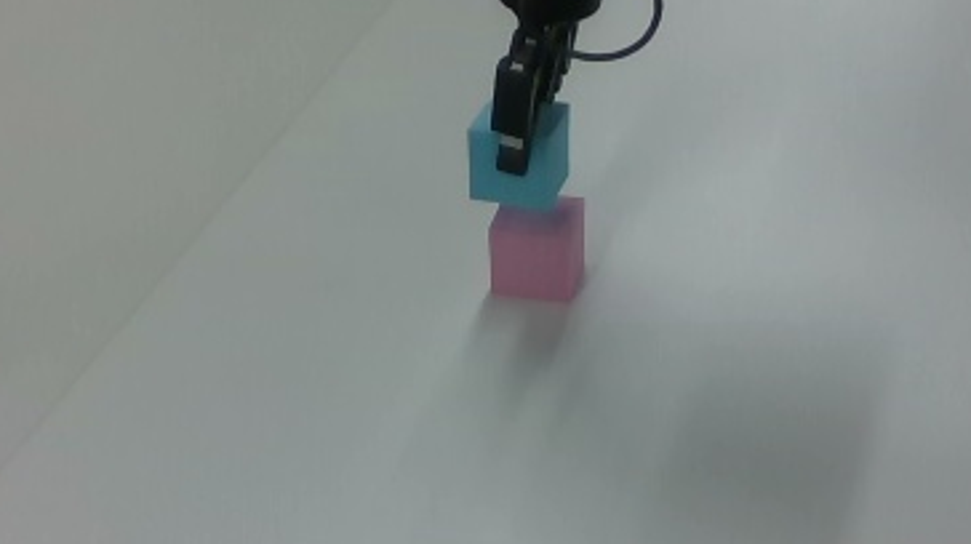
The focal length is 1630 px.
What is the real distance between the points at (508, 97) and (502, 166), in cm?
7.5
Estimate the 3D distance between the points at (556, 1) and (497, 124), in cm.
9.5
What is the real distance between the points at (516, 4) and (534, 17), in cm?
1.6
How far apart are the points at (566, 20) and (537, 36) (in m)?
0.023
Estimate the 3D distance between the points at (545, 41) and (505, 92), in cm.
4.4
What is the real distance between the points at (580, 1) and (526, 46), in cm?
4.7
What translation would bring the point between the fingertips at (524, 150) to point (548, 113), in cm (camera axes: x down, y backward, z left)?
-2.9, -0.7, -1.9
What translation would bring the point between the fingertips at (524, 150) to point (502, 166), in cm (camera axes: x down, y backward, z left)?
1.5, 3.2, 1.9
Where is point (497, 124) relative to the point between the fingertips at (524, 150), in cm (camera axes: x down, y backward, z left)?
-1.0, 7.3, 2.6
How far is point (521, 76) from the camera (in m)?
1.107
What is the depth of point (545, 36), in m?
1.120
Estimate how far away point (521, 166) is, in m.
1.186
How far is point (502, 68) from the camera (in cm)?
111.1
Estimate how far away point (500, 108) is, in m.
1.133
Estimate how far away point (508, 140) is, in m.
1.170
